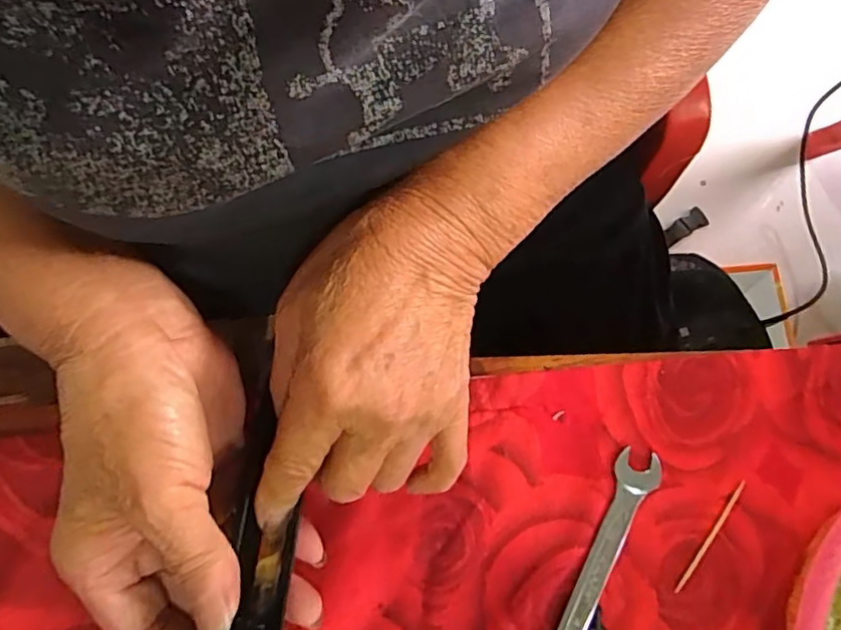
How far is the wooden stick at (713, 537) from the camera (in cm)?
28.5
